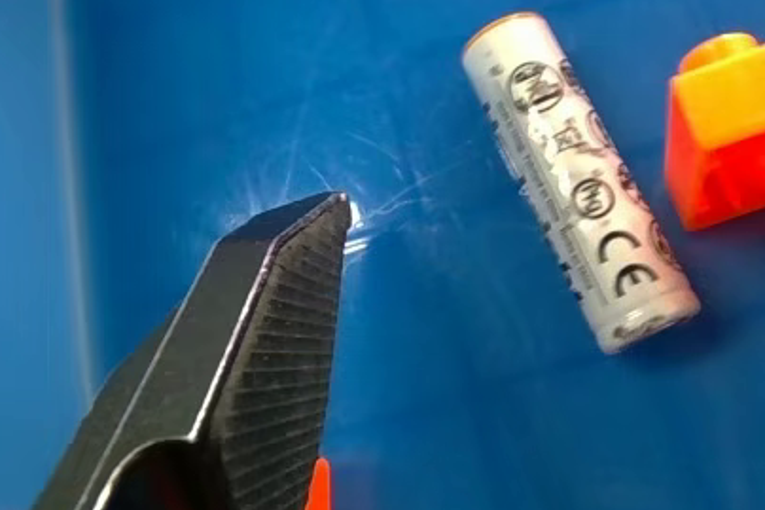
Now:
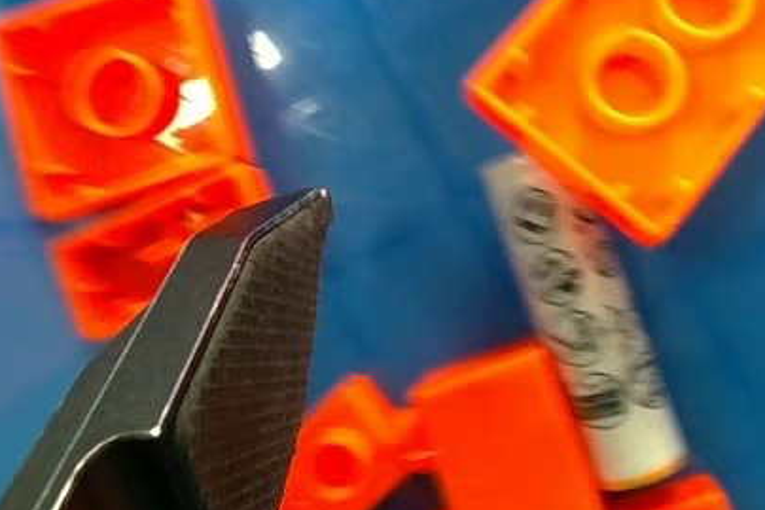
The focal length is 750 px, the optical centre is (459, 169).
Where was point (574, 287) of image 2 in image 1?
moved
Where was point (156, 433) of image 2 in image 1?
on the gripper
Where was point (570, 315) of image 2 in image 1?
moved
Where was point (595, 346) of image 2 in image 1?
moved
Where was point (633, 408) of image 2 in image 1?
moved
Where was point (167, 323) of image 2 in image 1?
on the gripper
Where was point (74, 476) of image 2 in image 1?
on the gripper
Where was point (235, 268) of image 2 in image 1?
on the gripper
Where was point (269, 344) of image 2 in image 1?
on the gripper
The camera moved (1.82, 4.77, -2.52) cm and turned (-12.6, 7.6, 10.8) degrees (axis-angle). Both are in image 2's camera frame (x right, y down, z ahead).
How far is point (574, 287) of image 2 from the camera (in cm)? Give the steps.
Same point in image 1: it moved, so can't triangulate
Depth ~ 11.2 cm
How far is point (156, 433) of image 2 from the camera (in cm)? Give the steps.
Same point in image 1: it moves with the camera, so can't triangulate
Depth ~ 5.8 cm
